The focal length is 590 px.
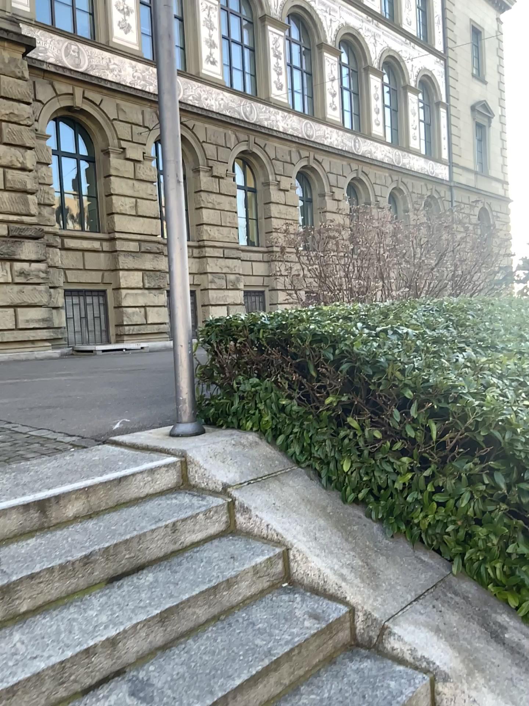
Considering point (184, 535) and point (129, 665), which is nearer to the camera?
point (129, 665)

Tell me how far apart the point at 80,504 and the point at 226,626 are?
838mm

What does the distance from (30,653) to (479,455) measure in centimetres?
187

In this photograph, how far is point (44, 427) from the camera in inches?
149

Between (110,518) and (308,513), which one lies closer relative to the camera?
(110,518)

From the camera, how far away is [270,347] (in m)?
3.47

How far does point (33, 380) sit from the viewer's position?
4926 mm

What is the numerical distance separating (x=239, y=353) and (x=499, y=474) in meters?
1.65

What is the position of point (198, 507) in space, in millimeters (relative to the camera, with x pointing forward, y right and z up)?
(2615, -290, -724)

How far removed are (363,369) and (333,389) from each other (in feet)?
0.72

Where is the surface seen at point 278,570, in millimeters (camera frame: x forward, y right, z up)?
(2453, 63, -944)

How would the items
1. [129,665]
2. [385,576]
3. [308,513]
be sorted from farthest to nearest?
[308,513], [385,576], [129,665]

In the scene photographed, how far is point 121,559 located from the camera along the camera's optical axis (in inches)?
90.4

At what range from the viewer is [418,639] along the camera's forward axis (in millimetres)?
2176

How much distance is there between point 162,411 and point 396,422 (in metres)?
2.00

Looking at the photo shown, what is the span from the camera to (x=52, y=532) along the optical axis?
2.34 metres

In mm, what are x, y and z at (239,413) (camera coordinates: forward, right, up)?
(3494, -141, -408)

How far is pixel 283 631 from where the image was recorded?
2.10 m

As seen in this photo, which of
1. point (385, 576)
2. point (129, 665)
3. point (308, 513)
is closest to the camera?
point (129, 665)

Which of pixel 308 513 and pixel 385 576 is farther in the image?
pixel 308 513

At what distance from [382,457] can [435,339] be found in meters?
0.79

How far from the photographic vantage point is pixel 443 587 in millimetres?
2480

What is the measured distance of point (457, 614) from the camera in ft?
7.69
